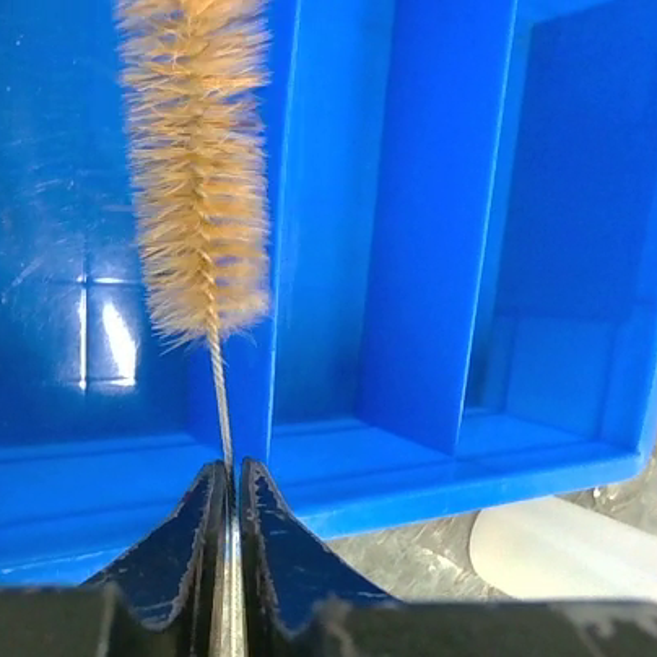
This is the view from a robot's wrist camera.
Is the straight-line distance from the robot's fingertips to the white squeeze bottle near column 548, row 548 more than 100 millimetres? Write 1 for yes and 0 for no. 1
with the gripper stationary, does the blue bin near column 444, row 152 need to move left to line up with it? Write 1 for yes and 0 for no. 1
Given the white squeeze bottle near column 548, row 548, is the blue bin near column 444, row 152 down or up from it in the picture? Up.
